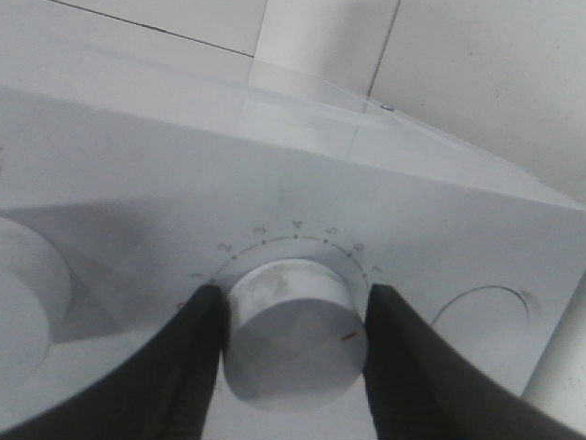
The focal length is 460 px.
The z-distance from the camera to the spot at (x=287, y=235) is one hundred fourteen millimetres.
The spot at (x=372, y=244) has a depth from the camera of one hundred twenty millimetres.
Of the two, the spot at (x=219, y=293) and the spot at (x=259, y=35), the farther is the spot at (x=259, y=35).
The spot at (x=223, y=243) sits one hundred twelve millimetres from the camera.
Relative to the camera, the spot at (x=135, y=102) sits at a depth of one hundred eight millimetres.
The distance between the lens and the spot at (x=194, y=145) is one hundred four millimetres.
